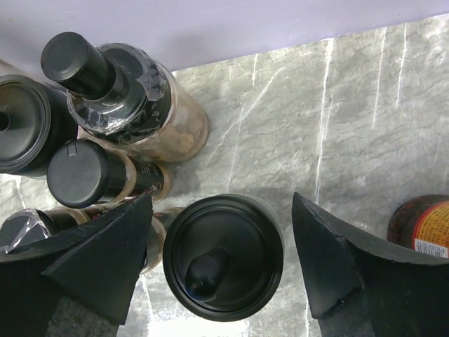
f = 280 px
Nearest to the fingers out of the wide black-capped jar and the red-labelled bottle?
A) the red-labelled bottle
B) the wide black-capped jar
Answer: B) the wide black-capped jar
